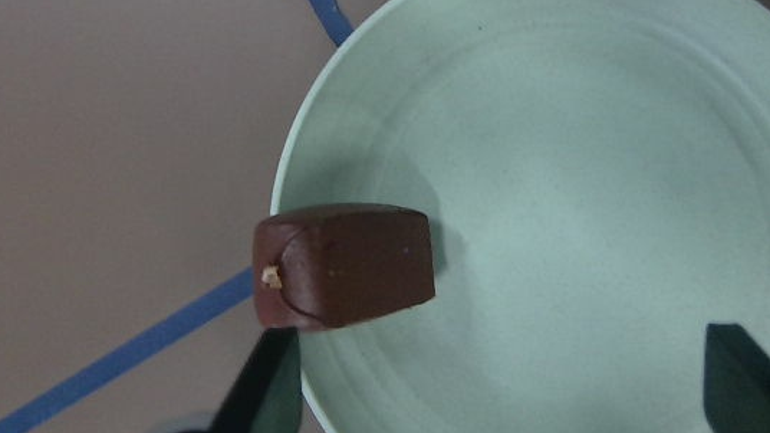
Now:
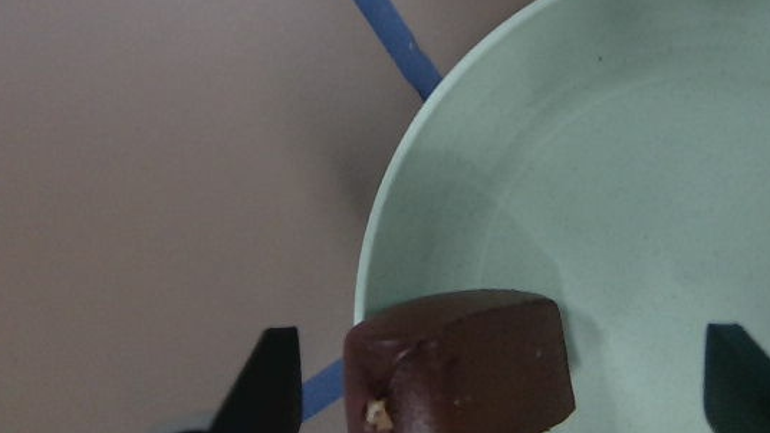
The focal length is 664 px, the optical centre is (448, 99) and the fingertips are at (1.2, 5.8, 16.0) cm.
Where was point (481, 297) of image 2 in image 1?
[366, 206]
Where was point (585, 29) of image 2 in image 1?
[467, 3]
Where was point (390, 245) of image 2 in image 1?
[302, 167]
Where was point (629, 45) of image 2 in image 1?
[503, 18]
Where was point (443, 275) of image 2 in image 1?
[345, 193]
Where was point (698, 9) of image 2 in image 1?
out of view
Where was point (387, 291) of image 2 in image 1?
[298, 200]
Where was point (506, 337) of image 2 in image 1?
[378, 233]
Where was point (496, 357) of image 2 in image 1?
[368, 246]
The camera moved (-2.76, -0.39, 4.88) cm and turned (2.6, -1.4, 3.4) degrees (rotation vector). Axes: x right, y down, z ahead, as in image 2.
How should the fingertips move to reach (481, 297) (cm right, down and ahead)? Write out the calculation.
Same point in image 1: (366, 206)
Lens distortion: small
Without the rotation = (366, 206) rotated by (-2.6, 1.4, -3.4) degrees = (389, 241)
Parallax in x = 389 - 481 = -92 px
Pixels from centre = 389 - 448 = -59 px
Depth = (focal length * move right - pixels from centre * move ahead) / parallax = (664 * (-2.76) - (-59) * 4.88) / (-92) = (-1832.64 - (-287.92)) / (-92) = -1544.72 / (-92) = 16.8 cm
Right of the camera = (x - centre x) * depth / focal length = (481 - 448) * 16.8 / 664 = 0.8 cm
Down from the camera = (y - centre y) * depth / focal length = (297 - 99) * 16.8 / 664 = 5.0 cm
From the fingertips = (right, down, depth) - fingertips = (0.8, 5.0, 16.8) - (1.2, 5.8, 16.0) = (-0.4, -0.8, 0.8) cm
Between the fingers? maybe
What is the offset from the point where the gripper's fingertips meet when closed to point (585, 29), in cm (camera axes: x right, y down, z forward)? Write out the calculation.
Same point in image 1: (467, 3)
Lens distortion: small
Without the rotation = (467, 3) rotated by (-2.6, 1.4, -3.4) degrees = (478, 32)
Parallax in x = 478 - 585 = -107 px
Pixels from centre = 478 - 448 = 30 px
Depth = (focal length * move right - pixels from centre * move ahead) / parallax = (664 * (-2.76) - 30 * 4.88) / (-107) = (-1832.64 - 146.4) / (-107) = -1979.04 / (-107) = 18.5 cm
Right of the camera = (x - centre x) * depth / focal length = (585 - 448) * 18.5 / 664 = 3.8 cm
Down from the camera = (y - centre y) * depth / focal length = (29 - 99) * 18.5 / 664 = -2.0 cm
From the fingertips = (right, down, depth) - fingertips = (3.8, -2.0, 18.5) - (1.2, 5.8, 16.0) = (2.6, -7.8, 2.5) cm
Between the fingers? no
